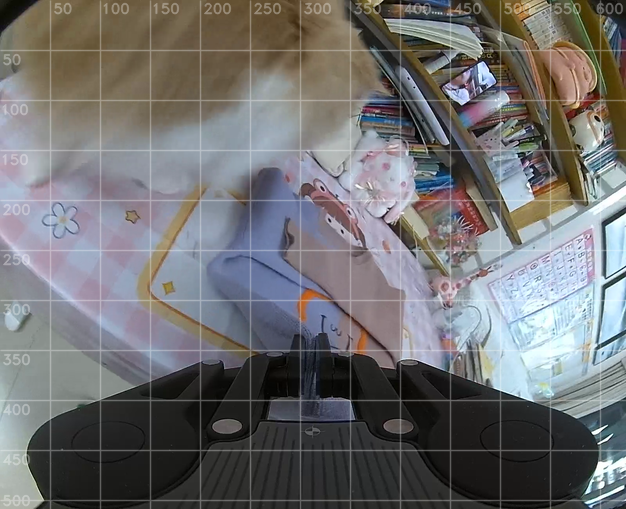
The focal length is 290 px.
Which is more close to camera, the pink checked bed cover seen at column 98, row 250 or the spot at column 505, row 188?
The pink checked bed cover seen at column 98, row 250.
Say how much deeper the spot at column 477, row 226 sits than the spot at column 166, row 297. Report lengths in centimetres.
60.5 centimeters.
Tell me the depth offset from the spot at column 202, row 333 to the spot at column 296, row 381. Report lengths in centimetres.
-16.2 centimeters.
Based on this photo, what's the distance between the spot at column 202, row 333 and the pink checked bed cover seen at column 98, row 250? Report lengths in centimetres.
12.7 centimeters.
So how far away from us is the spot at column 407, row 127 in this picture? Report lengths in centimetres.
67.8 centimeters.
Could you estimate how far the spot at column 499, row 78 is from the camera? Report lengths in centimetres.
49.4 centimeters.
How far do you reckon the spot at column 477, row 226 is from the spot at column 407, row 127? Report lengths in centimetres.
41.6 centimeters.
